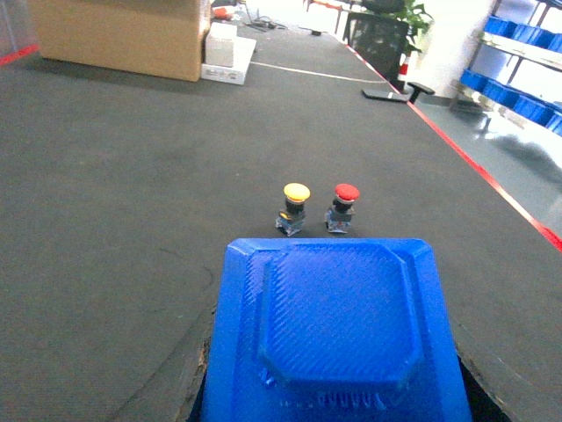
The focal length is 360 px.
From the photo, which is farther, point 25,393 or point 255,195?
point 255,195

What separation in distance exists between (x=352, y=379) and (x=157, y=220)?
0.526 metres

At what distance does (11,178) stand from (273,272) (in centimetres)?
67.1

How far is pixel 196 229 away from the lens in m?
0.538

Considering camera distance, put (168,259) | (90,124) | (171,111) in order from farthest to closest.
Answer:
1. (171,111)
2. (90,124)
3. (168,259)

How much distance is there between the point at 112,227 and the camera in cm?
51.3

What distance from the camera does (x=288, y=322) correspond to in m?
0.067

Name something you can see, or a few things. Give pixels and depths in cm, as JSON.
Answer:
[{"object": "yellow button", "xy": [293, 207], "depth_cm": 53.2}, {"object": "red button", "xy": [344, 206], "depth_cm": 55.4}]

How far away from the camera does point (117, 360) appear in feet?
1.187

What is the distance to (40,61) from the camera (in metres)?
1.004

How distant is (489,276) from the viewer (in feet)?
1.877

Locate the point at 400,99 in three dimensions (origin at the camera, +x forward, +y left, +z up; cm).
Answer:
(131.2, -41.2, 44.7)

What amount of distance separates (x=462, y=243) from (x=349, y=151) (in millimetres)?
364

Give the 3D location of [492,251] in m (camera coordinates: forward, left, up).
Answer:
(0.636, -0.364, -0.055)

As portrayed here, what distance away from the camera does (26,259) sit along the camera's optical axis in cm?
44.1

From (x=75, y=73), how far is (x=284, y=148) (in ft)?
2.112

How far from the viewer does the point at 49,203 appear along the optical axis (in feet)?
1.750

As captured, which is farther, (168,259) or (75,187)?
(75,187)
